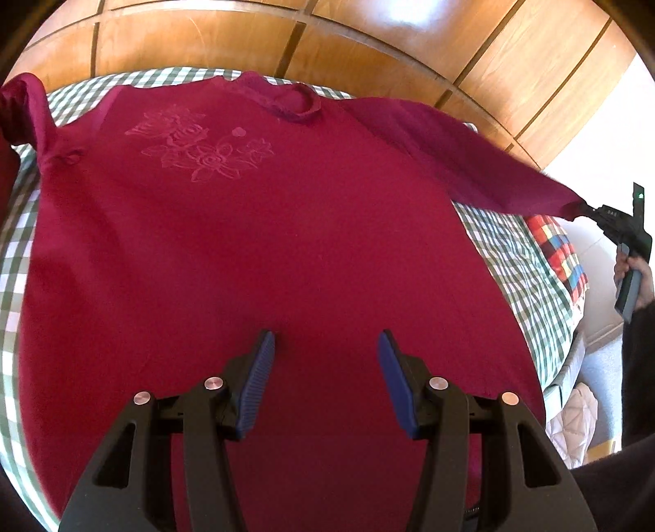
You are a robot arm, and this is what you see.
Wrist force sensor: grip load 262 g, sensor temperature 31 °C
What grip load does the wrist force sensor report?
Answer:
262 g
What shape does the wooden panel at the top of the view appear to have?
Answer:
It looks like a curved, arching band.
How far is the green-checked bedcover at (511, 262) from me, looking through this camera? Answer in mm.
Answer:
307 millimeters
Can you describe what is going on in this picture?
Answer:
A dark red long-sleeved top with flower embroidery is spread out on a green and white checked cover, with a curved wooden panel behind it. A black gripper with two jaws reaches in from the bottom edge. On the right, a person's hand holds another black gripping tool by the end of one sleeve.
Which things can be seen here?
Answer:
There is a dark red top, a checked cover, a wooden panel, a colourful plaid fabric item, black gripping tools and a person's hand.
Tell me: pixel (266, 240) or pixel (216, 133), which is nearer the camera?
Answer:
pixel (266, 240)
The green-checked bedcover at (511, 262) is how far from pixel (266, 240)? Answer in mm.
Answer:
353 millimeters
